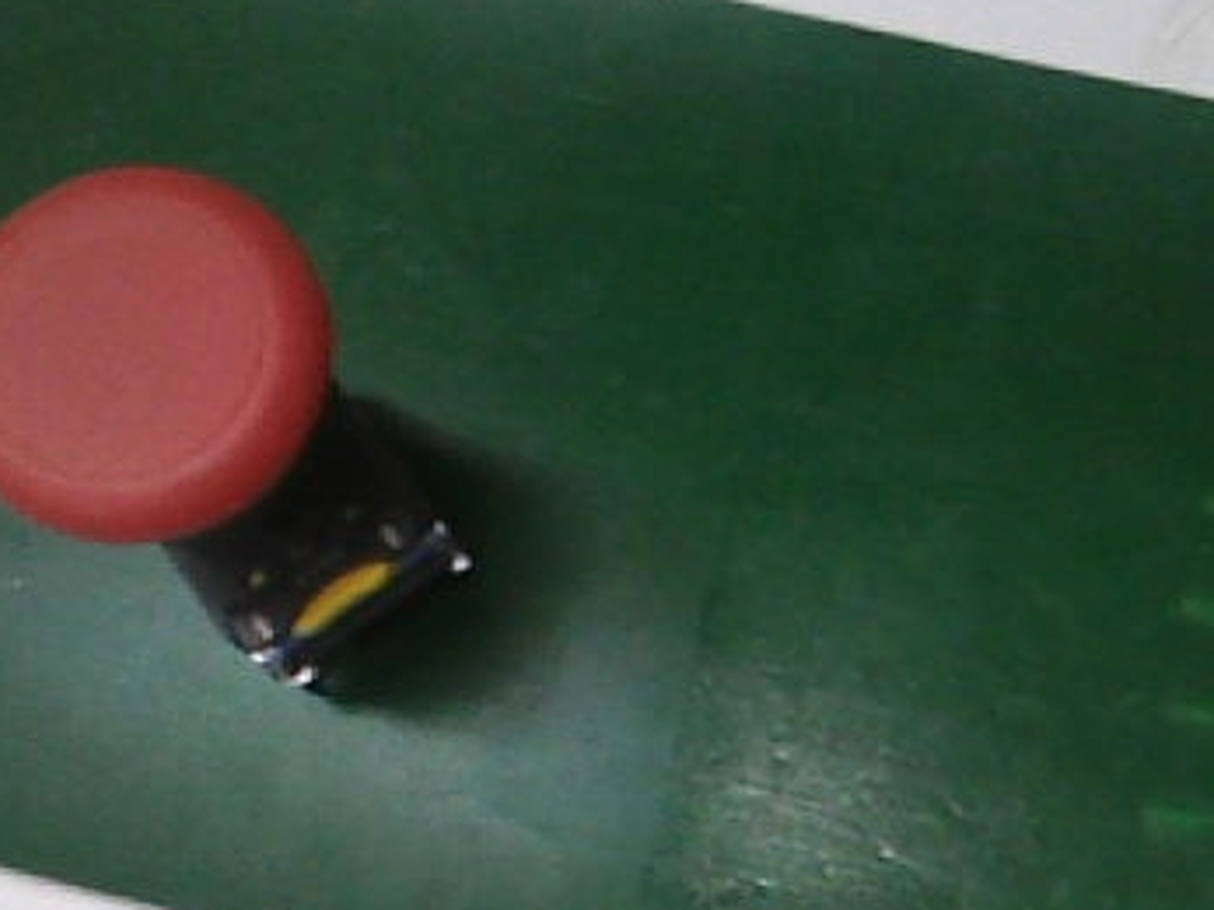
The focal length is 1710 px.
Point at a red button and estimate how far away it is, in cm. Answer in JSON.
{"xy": [138, 334], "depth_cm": 16.7}
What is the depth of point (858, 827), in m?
0.225
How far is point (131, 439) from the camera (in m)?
0.164
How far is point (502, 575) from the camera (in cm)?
23.4
